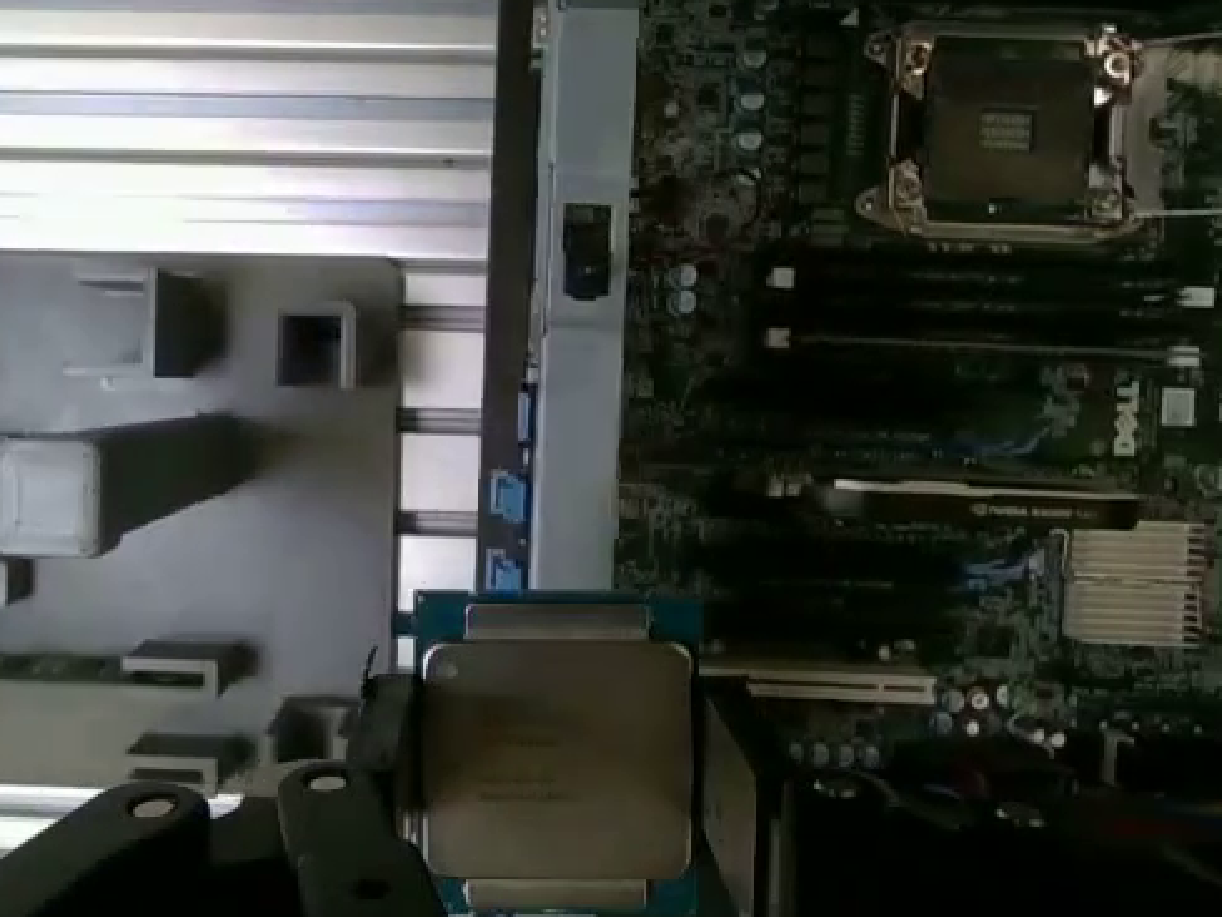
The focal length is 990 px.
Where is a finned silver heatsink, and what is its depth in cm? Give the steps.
Position in the image: (1138, 585)
Opposite edges: (1067, 585), (1205, 585)
Size in the image = 1205 − 1067 = 138 px
Real size ≈ 4.9 cm
Depth = focal length × real size ÷ size in the image = 990 × 4.9 ÷ 138 = 35.2 cm
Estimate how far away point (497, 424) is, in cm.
36.5
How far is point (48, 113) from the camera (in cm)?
38.2
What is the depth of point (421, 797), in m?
0.157
